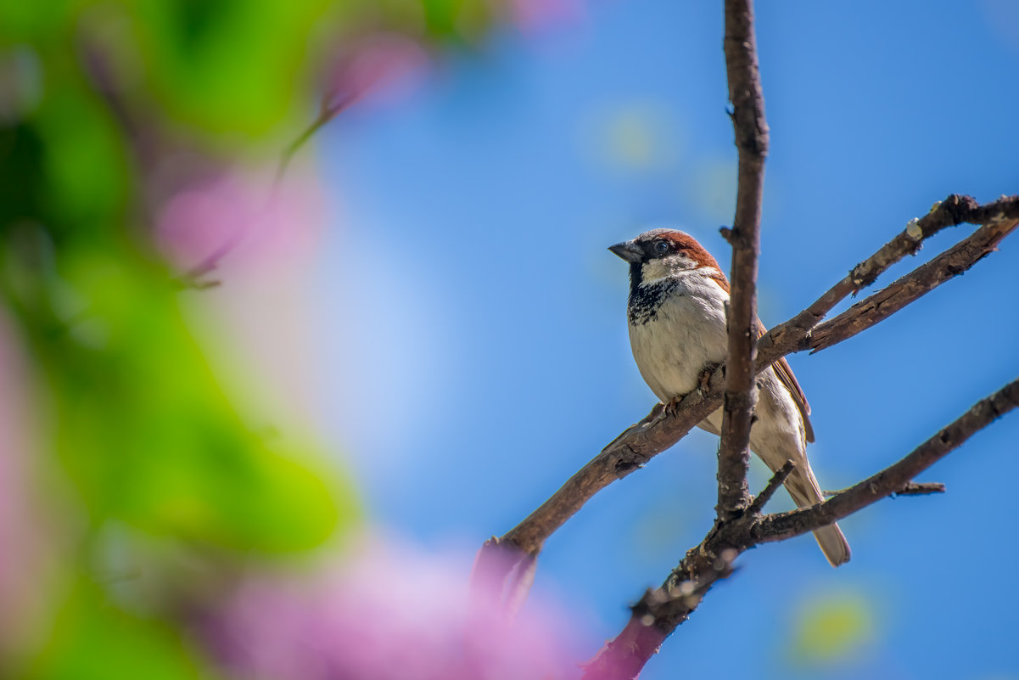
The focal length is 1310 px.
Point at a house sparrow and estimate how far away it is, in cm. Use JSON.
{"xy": [703, 343], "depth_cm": 47.0}
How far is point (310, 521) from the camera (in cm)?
20.7
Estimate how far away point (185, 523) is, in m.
0.207
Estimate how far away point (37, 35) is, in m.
0.210
